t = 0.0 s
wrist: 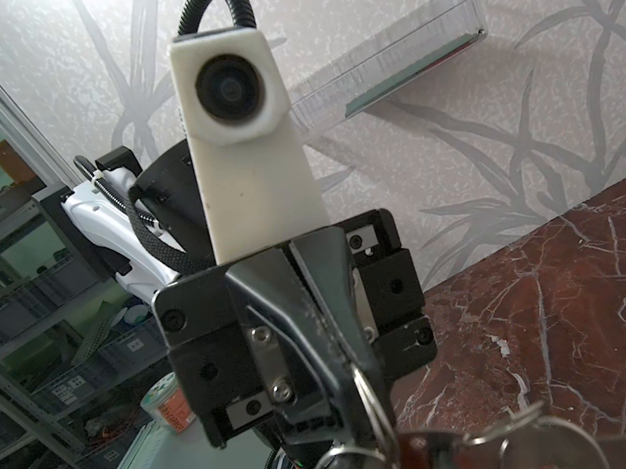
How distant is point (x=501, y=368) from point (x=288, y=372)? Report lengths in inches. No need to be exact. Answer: 17 in.
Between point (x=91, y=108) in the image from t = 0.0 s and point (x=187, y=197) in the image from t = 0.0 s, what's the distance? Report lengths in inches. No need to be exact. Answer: 25 in.
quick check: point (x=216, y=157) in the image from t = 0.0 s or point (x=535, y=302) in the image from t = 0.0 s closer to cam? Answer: Point (x=216, y=157) in the image from t = 0.0 s.
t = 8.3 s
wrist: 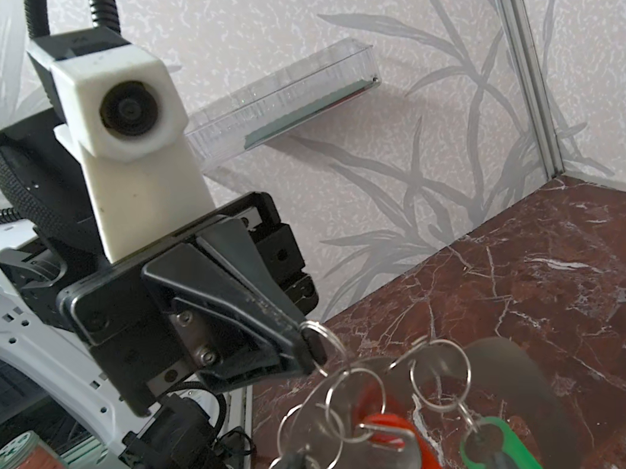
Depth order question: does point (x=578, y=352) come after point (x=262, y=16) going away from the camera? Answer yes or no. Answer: No.
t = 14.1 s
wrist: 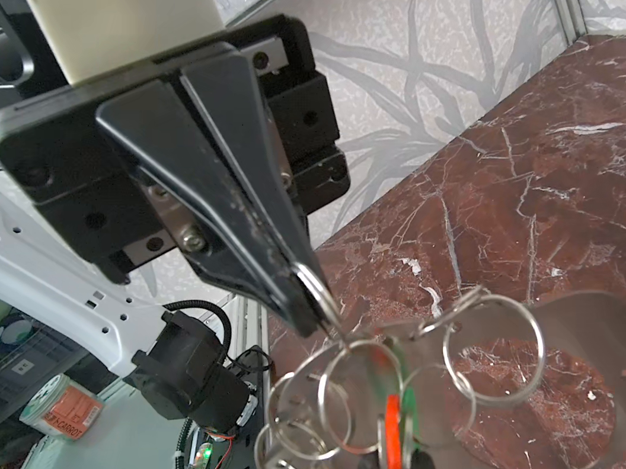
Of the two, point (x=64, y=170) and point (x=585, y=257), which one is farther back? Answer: Point (x=585, y=257).
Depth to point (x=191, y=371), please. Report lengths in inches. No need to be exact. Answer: 18 in.
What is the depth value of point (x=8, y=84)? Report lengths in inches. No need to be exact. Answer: 9 in.
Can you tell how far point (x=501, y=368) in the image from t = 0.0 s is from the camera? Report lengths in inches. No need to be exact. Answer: 18 in.
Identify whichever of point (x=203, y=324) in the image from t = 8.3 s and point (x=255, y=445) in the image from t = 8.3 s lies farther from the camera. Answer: Point (x=255, y=445) in the image from t = 8.3 s.
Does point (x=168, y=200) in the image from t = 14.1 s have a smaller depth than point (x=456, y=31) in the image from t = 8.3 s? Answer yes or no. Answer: Yes.
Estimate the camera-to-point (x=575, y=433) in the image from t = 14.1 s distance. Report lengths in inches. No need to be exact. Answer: 10 in.
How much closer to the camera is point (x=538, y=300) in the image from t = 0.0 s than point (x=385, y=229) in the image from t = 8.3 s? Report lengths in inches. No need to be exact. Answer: 12 in.
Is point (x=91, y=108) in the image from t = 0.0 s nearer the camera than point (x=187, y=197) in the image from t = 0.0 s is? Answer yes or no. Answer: No.
